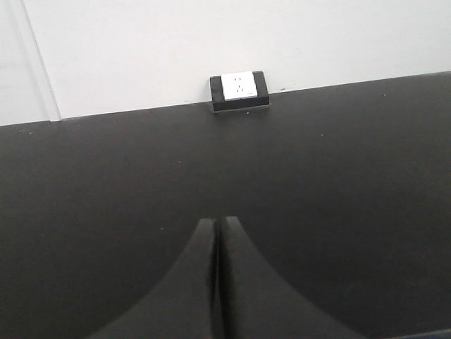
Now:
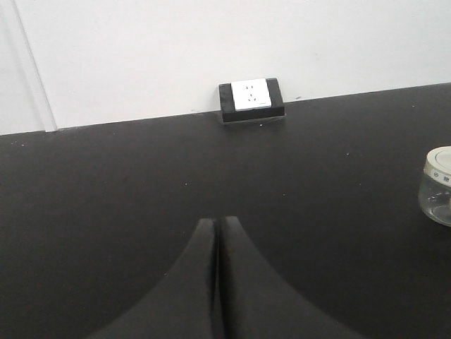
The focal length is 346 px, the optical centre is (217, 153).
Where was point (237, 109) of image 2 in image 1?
[226, 99]
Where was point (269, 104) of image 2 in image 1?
[255, 94]
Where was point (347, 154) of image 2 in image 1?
[322, 135]
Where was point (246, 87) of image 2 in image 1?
[235, 79]
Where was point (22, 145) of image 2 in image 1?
[30, 133]
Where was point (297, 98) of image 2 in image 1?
[282, 89]
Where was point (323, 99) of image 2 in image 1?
[305, 90]
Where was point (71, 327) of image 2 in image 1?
[85, 269]
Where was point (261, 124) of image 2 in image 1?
[248, 112]
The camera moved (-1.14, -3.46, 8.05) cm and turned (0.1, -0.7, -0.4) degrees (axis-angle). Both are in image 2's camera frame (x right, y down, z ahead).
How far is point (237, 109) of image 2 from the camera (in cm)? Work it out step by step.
In image 1: (226, 99)
Lens distortion: small
Corrected for the turn = (226, 99) rotated by (-0.1, 0.7, 0.4) degrees = (231, 100)
Shift in y = 100 - 109 = -9 px, too small to triangulate
Depth ≈ 80.5 cm
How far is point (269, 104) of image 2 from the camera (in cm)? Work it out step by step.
In image 1: (255, 94)
Lens distortion: small
Corrected for the turn = (255, 94) rotated by (-0.1, 0.7, 0.4) degrees = (260, 95)
Shift in x = 260 - 269 = -9 px, too small to triangulate
Depth ≈ 80.6 cm
